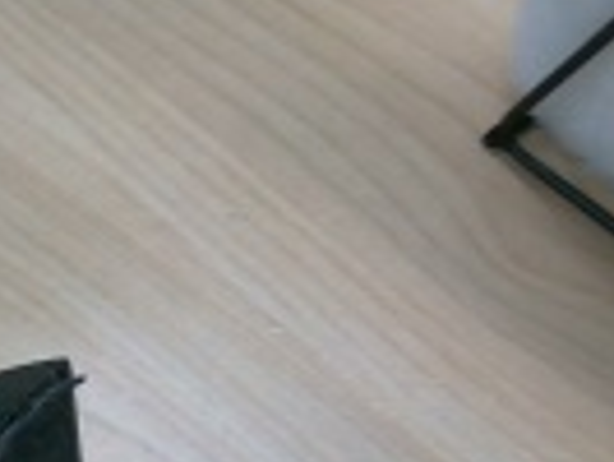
Q: Which is nearer to the camera, would you say: the surface at [6, 413] or the surface at [320, 307]? Reply in plain English.
A: The closer one is the surface at [6, 413].
Q: Quick one: depth of the surface at [246, 173]? A rough figure will do. Reply in plain English.
A: It's roughly 234 millimeters from the lens.
Q: For the log: distance between the surface at [200, 450] and the surface at [560, 173]? A rough figure will do. Reply in plain English.
A: Around 105 millimeters.
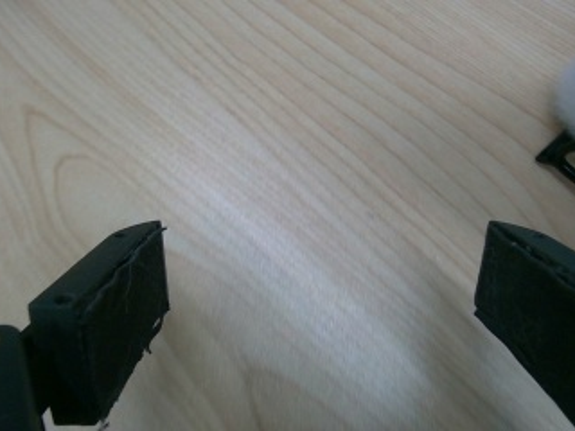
Q: Which is nearer to the camera, would you say: the surface at [241, 360] or the surface at [58, 385]? Reply in plain English.
A: The closer one is the surface at [58, 385].
Q: Quick one: depth of the surface at [239, 304]? A rough figure will do. Reply in plain English.
A: It's roughly 114 millimeters from the lens.
Q: For the log: distance between the surface at [380, 307] and the surface at [505, 78]? A rough figure will do. Reply in plain English.
A: Around 105 millimeters.
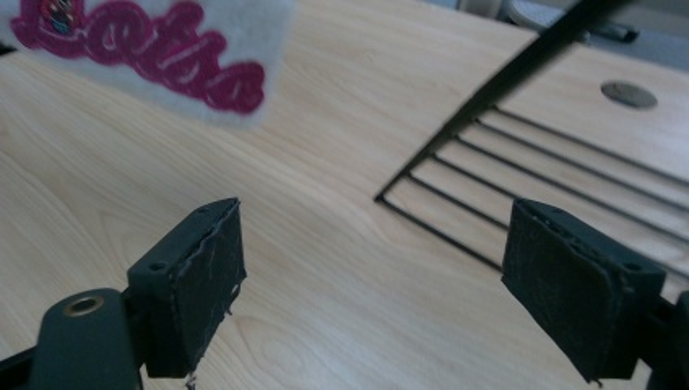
Q: Which is nearer to the camera, would you say: the surface at [259, 303] or the surface at [153, 160]? Reply in plain English.
A: The closer one is the surface at [259, 303].
Q: Quick one: depth of the surface at [153, 116]? A rough figure will do. Reply in plain English.
A: It's roughly 308 millimeters from the lens.
Q: For the log: distance between the surface at [153, 160] and the surface at [111, 119]? A rough figure will do. Reply in plain English.
A: Around 75 millimeters.
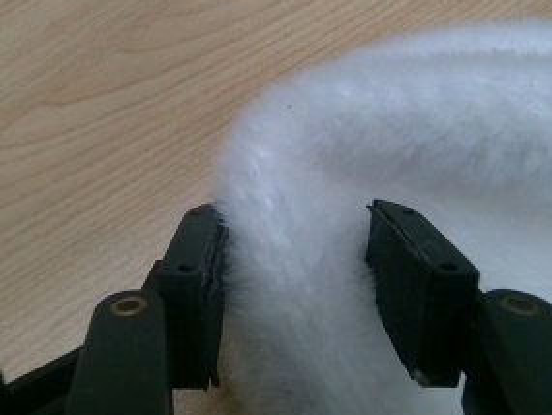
Q: Which is nearer to the camera, would you say: the surface at [370, 346] or the surface at [231, 156]? Reply in plain English.
A: The closer one is the surface at [370, 346].
Q: Quick one: depth of the surface at [198, 330]? A rough figure will do. Reply in plain English.
A: It's roughly 72 millimeters from the lens.
Q: For the log: distance between the surface at [59, 63] and the surface at [198, 330]? A rough figure will do. Reply in plain English.
A: Around 108 millimeters.
